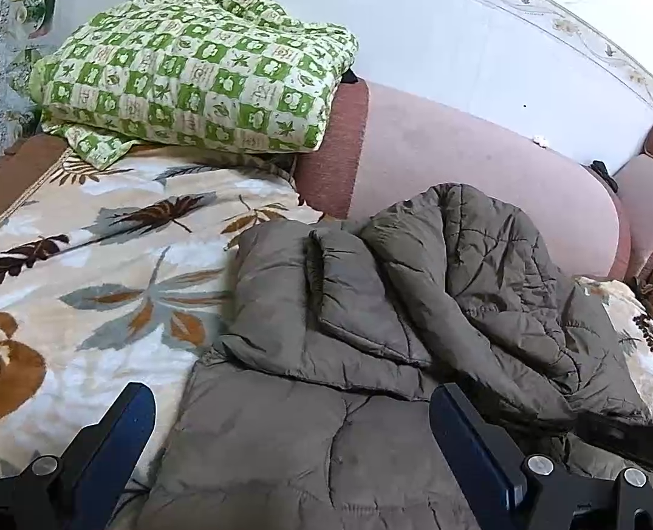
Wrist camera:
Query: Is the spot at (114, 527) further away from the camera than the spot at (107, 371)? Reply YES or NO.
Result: NO
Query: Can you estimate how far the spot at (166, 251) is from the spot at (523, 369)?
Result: 36.4 centimetres
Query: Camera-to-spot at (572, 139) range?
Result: 83.0 centimetres
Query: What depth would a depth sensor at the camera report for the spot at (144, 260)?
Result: 35.4 centimetres
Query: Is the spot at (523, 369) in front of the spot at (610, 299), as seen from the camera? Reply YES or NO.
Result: YES
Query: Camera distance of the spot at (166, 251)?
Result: 37.7 centimetres
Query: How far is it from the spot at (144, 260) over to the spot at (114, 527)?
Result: 26.8 centimetres
